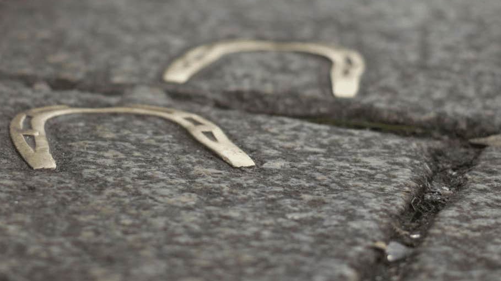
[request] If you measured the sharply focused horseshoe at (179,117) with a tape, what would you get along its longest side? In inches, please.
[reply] 4.5 inches
